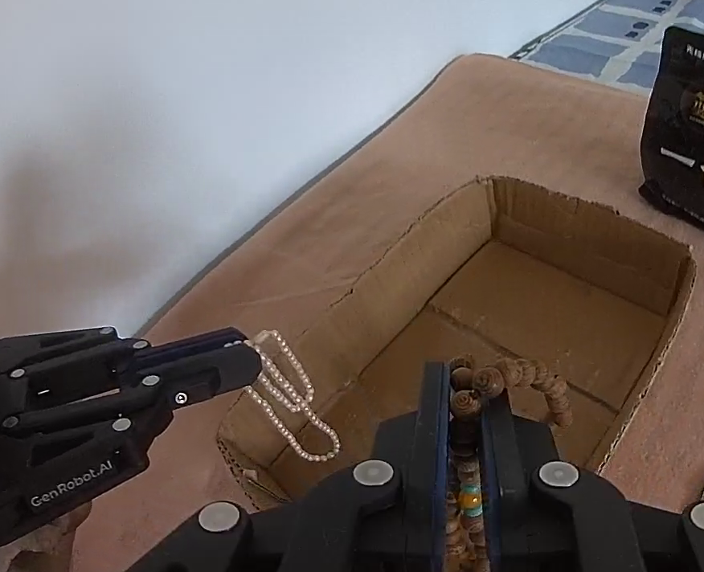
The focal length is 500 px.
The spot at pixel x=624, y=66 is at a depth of 53.1 centimeters.
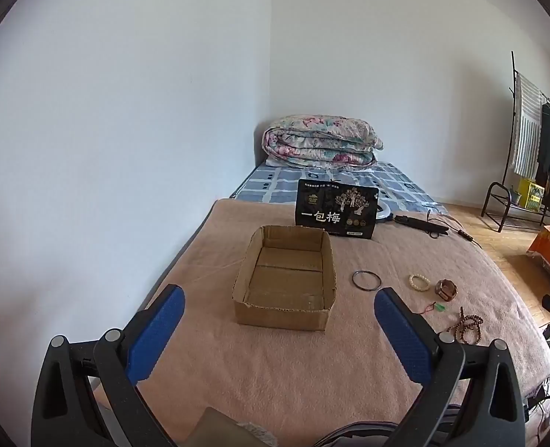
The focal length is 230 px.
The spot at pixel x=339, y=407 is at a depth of 23.7 centimeters.
